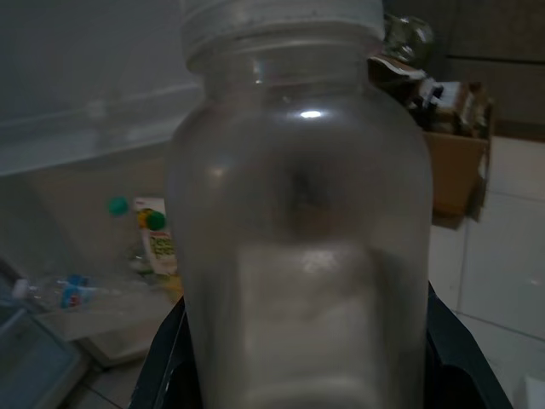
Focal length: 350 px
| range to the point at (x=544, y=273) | 91.9 centimeters. |
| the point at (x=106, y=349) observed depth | 84.1 centimeters. |
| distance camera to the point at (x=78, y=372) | 85.7 centimeters. |
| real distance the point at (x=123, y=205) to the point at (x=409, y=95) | 83.3 centimeters. |
